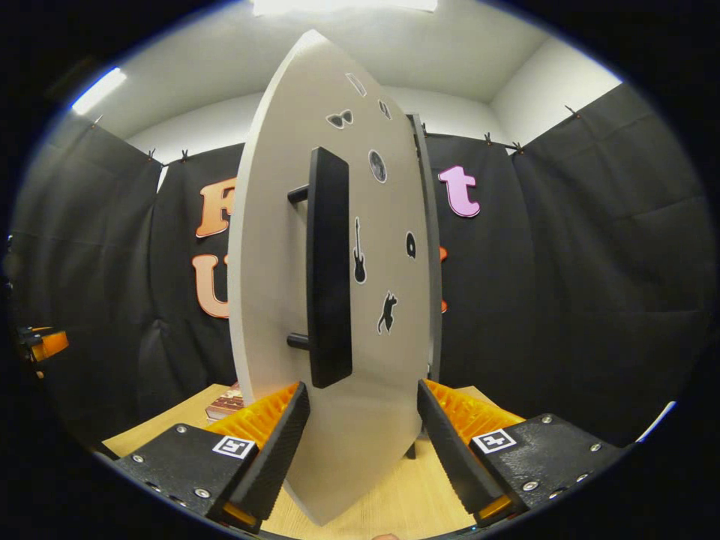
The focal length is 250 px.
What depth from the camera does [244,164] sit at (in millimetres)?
132

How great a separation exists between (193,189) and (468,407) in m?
1.409

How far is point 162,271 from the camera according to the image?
2.989ft

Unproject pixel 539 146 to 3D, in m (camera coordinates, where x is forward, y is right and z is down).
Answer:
(0.865, 0.979, -0.772)

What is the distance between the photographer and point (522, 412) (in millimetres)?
864

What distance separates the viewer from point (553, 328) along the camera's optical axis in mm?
839

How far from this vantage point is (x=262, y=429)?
0.083m

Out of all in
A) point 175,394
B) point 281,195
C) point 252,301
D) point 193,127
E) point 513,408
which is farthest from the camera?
point 193,127

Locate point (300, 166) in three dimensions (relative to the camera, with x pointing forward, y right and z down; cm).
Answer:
(17.1, -4.7, -9.3)

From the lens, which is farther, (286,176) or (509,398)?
(509,398)

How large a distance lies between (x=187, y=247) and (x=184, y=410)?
0.845 m

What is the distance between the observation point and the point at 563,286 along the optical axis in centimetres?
80.6

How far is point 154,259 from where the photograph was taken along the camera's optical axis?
0.889 m

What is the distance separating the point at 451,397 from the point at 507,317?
1.103m

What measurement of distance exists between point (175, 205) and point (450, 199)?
1.425 meters

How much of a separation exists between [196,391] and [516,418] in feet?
4.659

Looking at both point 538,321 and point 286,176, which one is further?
point 538,321

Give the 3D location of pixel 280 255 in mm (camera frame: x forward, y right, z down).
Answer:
(151, -52, -11)

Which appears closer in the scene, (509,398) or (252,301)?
(252,301)

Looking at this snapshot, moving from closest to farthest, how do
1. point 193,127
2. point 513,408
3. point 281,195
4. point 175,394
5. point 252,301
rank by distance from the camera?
1. point 252,301
2. point 281,195
3. point 175,394
4. point 513,408
5. point 193,127

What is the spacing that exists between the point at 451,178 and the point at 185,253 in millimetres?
1380

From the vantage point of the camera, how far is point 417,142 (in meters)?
0.479

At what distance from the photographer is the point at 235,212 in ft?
0.424
